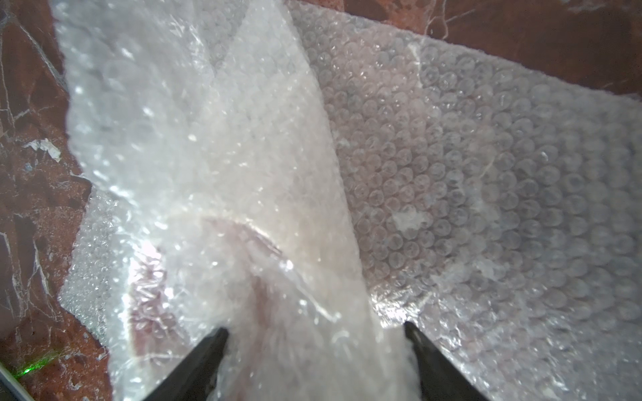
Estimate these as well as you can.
* **the surface at (x=494, y=25) depth:** 130 mm.
* **lens-to-surface at (x=471, y=149) distance:** 134 mm.
* **the surface at (x=472, y=133) depth estimate:** 134 mm.
